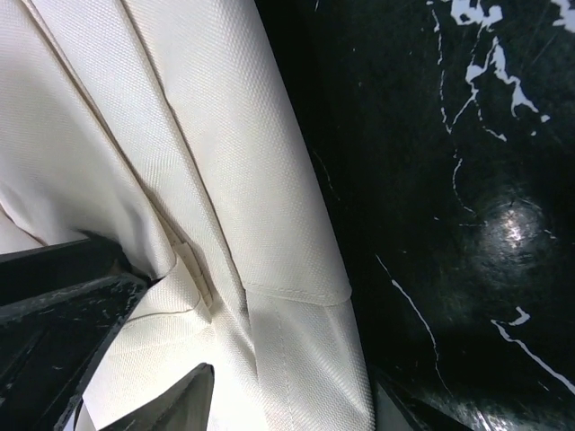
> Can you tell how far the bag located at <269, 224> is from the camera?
13.5 centimeters.
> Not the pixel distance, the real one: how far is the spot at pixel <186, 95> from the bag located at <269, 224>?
6.0 centimeters.
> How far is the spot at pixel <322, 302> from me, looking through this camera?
12.9 centimeters.
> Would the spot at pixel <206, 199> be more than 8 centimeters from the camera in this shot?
Yes.
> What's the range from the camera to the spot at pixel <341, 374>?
13.0 centimeters.
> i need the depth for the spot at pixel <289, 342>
14.0 centimeters.
